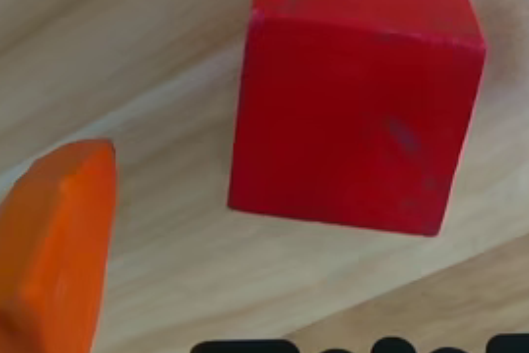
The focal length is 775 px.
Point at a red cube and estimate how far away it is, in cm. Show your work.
Pixel: (353, 91)
Edges: (242, 77), (473, 107)
Span in the image = √((473 − 242)² + (107 − 77)²) = 233 px
Real span ≈ 3.9 cm
Depth = focal length × real span / span in the image = 775 × 3.9 / 233 = 13.0 cm
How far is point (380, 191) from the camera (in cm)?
13.9
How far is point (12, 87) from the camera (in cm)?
17.9
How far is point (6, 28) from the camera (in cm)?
17.2
